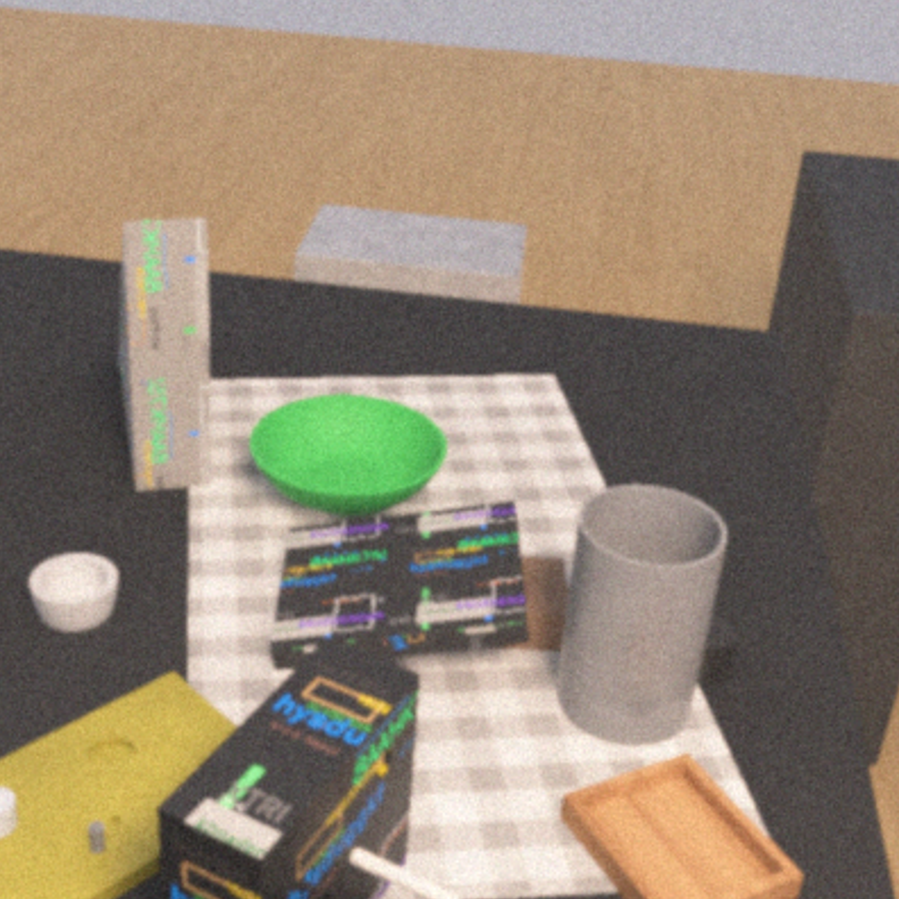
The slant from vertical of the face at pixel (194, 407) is 0 degrees.
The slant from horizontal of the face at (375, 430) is 51 degrees.
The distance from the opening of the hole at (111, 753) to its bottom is 0.4 centimeters.
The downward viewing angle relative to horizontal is 31 degrees.
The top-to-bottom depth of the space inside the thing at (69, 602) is 1.4 centimeters.
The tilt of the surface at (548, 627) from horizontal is 89 degrees.
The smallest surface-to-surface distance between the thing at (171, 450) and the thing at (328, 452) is 2.1 centimeters.
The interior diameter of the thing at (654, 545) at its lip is 5.7 centimeters.
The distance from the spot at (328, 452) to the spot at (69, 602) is 19.6 centimeters.
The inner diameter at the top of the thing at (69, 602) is 3.0 centimeters.
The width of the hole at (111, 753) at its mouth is 1.9 centimeters.
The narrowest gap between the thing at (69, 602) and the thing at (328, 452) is 9.7 centimeters.
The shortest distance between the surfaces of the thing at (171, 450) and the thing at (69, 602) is 8.5 centimeters.
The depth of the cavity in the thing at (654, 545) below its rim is 9.1 centimeters.
